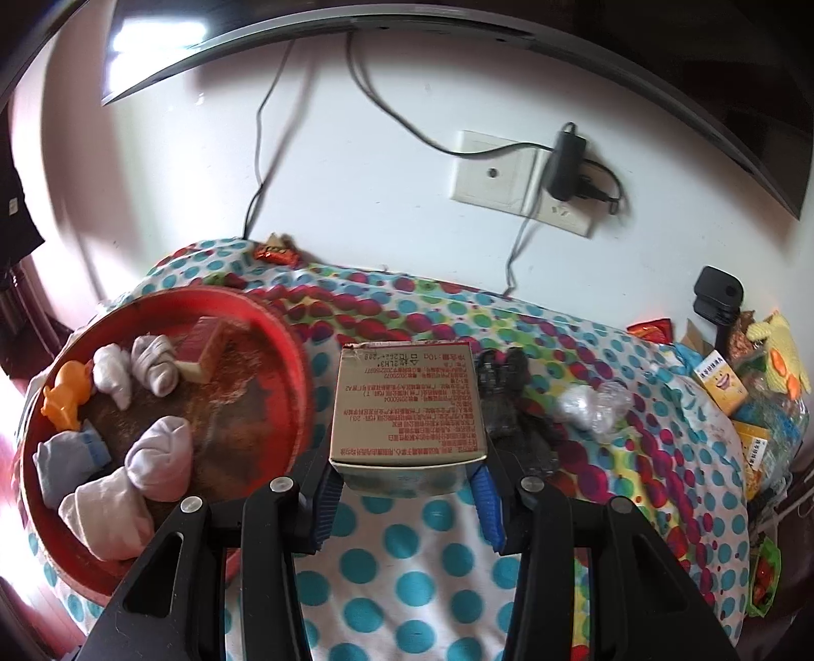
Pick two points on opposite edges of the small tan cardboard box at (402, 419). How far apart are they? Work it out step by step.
Actual size ~ 4.4 cm
Opposite edges: (333, 419), (481, 419)
Size in the image = 481 - 333 = 148 px
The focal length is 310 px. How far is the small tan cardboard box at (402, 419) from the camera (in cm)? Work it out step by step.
Depth = focal length * actual size / size in the image = 310 * 4.4 / 148 = 9.2 cm
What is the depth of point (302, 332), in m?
0.309
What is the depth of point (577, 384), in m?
0.299
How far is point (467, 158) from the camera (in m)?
0.293
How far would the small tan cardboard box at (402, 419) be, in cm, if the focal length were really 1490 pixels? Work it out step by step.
Depth = focal length * actual size / size in the image = 1490 * 4.4 / 148 = 44.3 cm
